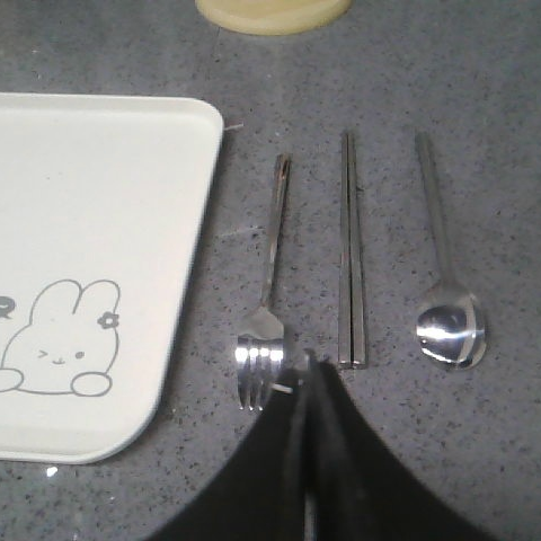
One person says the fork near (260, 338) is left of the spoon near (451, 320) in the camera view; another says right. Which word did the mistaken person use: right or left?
Right
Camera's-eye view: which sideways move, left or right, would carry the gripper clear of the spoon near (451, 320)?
Left
